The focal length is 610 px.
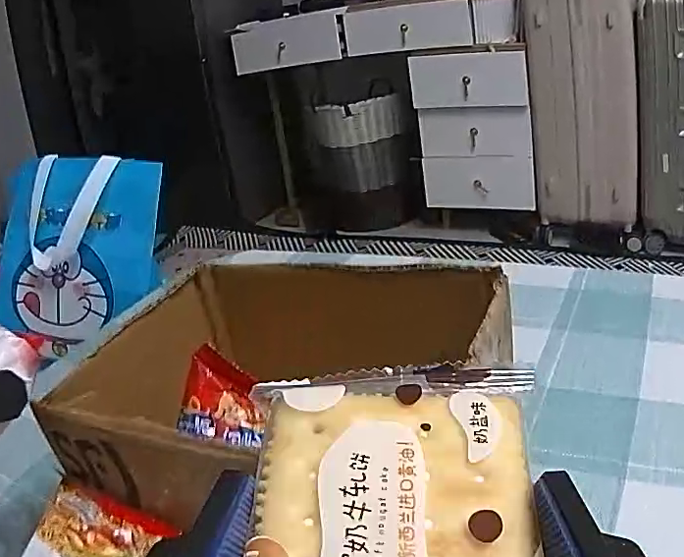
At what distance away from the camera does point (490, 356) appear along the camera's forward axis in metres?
0.25

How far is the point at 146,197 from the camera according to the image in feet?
2.14

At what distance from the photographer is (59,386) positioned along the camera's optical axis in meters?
0.27

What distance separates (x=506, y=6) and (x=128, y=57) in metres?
1.59

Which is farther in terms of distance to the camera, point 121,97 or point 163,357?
point 121,97

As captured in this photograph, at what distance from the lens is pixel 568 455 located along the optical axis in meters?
0.31

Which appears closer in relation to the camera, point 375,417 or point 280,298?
point 375,417

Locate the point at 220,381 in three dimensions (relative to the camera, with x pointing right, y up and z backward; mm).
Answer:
(-62, -51, -297)

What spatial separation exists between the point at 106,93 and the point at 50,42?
0.55 metres

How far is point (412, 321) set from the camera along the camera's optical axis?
33.3 cm

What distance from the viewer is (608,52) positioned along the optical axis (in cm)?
150.6

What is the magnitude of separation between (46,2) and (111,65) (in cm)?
67.4

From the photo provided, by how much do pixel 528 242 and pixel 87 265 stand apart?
58.34 inches

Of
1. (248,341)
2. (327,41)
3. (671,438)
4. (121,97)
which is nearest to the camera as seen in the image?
(671,438)

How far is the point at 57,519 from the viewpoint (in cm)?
24.1

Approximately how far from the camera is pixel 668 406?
1.090 feet

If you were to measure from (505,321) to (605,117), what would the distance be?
1546 millimetres

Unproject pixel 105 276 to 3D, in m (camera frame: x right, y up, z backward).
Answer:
(-0.273, 0.006, -0.661)

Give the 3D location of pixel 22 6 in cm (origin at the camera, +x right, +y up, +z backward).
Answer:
(-173.5, 148.9, -268.7)

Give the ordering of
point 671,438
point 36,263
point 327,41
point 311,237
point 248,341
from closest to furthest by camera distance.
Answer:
point 671,438 → point 248,341 → point 36,263 → point 327,41 → point 311,237

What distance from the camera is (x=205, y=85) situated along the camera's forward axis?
2.19 m

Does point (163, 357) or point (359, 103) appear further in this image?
point (359, 103)

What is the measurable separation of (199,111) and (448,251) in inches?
44.63
